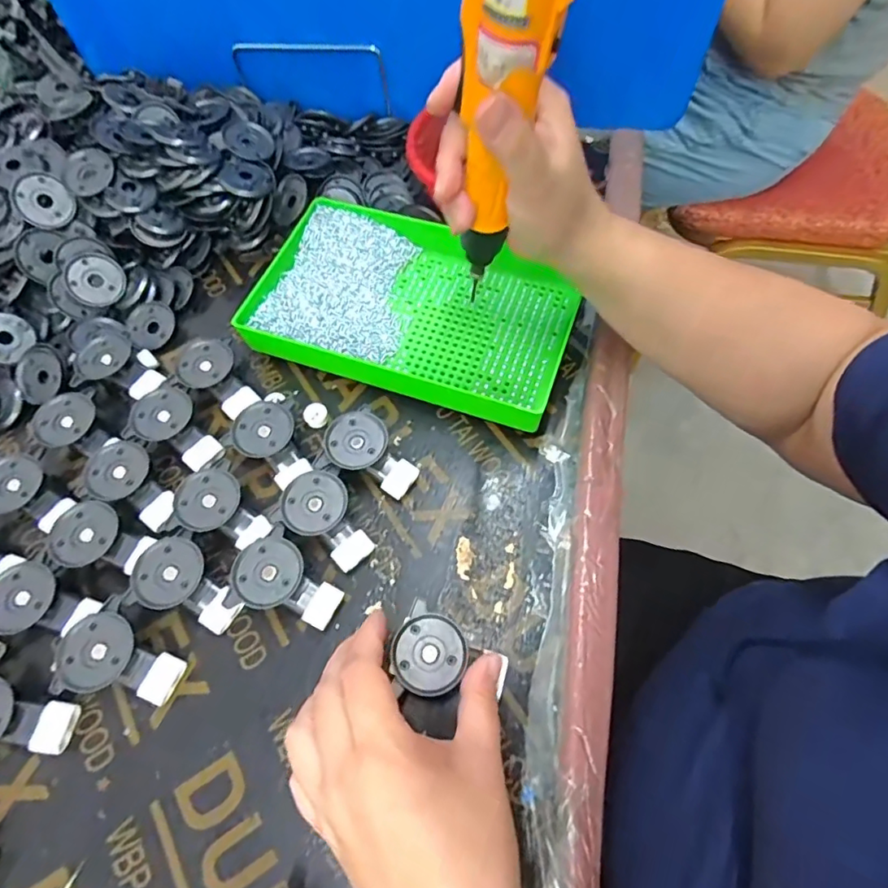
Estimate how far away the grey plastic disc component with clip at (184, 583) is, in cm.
34.2
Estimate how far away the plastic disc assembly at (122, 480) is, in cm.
37.5
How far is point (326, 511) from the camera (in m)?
0.344
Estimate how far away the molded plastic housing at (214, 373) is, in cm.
41.3
